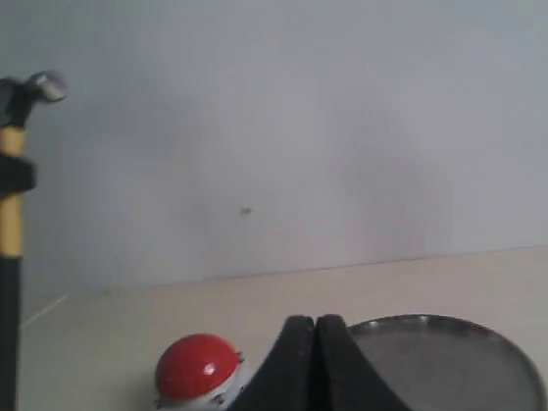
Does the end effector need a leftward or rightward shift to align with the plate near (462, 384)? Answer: right
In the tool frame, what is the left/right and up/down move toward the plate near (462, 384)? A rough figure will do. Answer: 15 cm to the right, then 24 cm down
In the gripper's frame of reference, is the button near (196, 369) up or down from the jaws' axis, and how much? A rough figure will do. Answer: 24 cm down
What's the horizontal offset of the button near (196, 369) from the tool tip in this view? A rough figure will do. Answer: 11 cm to the left
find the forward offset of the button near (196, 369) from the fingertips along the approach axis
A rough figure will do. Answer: 31 cm
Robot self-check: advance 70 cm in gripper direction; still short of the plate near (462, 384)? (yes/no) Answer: no
